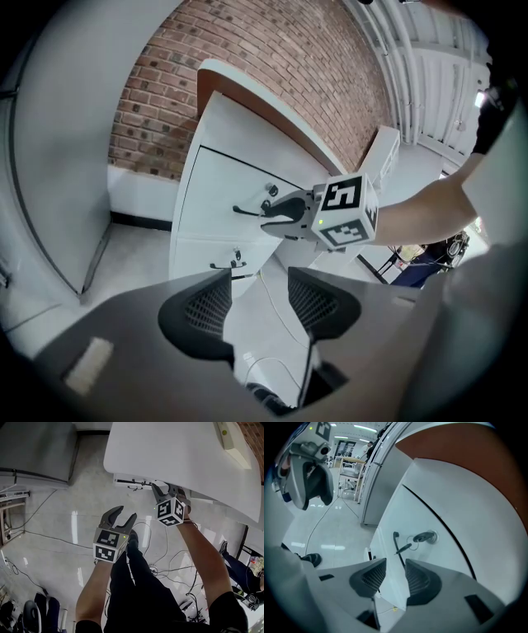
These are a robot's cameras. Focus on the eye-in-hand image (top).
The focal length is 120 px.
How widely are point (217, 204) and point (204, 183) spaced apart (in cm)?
5.0

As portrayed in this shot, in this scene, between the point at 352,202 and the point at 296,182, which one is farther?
the point at 296,182

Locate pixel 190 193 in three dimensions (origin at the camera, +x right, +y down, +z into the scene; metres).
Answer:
(-0.120, -0.026, 0.195)

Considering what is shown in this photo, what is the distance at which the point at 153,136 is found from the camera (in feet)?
1.480

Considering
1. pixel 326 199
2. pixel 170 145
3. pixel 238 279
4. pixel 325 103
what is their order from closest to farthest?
pixel 326 199 < pixel 238 279 < pixel 170 145 < pixel 325 103

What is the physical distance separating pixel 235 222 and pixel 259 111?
21.7 centimetres

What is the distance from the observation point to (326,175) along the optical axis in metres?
0.321

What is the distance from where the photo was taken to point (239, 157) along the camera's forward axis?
0.198m

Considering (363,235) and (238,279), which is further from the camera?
(238,279)

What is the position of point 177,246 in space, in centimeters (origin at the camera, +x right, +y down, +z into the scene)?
(-18.9, 8.7, 24.3)

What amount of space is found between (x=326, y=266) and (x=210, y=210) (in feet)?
4.629

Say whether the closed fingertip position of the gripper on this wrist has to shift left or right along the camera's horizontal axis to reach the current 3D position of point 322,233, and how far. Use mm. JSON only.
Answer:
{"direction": "right", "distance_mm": 69}

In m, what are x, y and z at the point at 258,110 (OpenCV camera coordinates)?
(-0.004, -0.137, 0.147)

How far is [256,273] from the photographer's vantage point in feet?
1.543

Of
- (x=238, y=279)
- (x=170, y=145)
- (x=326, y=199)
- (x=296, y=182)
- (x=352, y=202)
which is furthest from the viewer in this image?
(x=170, y=145)

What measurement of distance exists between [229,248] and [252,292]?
0.533m

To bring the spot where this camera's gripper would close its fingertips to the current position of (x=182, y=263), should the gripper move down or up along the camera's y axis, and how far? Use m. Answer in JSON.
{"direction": "down", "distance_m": 0.090}

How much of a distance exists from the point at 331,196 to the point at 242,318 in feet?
2.311

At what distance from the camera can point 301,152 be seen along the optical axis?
0.240 m

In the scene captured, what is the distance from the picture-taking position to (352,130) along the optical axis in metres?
1.015

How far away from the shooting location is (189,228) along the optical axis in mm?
232

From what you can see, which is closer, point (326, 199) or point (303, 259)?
point (326, 199)

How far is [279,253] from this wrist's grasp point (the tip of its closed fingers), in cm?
101.7

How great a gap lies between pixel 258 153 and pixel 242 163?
0.035 m

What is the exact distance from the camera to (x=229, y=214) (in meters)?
0.256

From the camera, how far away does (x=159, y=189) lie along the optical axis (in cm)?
57.2

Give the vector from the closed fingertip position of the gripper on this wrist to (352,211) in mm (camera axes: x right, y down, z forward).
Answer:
(90, -50, 8)
